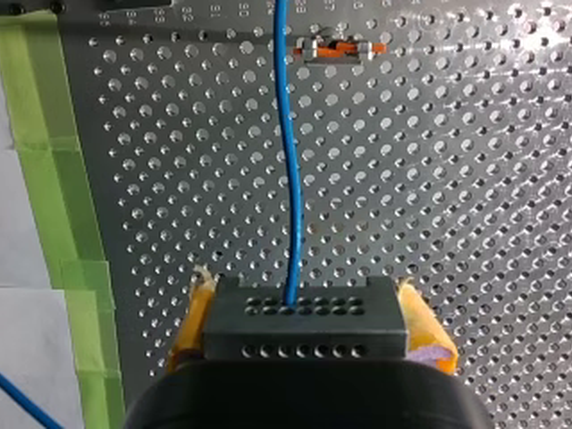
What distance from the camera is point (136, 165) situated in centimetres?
42.3

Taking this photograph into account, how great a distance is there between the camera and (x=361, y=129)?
407 mm

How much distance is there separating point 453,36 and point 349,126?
95mm

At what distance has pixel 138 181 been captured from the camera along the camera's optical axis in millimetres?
427

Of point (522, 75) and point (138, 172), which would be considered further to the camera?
point (138, 172)

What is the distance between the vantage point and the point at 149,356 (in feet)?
1.57

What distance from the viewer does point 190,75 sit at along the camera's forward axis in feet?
1.31

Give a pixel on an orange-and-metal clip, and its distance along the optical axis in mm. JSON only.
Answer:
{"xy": [340, 50], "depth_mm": 241}

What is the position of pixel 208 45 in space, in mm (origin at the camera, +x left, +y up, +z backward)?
(56, 121, -393)

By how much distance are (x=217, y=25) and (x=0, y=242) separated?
25.1 centimetres

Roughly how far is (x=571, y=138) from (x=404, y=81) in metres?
0.13

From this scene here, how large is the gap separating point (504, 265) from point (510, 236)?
25 millimetres

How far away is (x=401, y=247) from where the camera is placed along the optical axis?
1.430 feet

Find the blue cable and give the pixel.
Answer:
[292,179]

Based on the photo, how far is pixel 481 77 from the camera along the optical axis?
0.39 meters

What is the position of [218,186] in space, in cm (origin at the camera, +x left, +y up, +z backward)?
(5.3, 2.2, -42.6)

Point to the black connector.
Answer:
(304, 326)

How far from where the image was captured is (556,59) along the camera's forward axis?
15.17 inches

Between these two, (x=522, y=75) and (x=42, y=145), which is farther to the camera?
(x=42, y=145)

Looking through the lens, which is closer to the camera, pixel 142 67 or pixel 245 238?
pixel 142 67
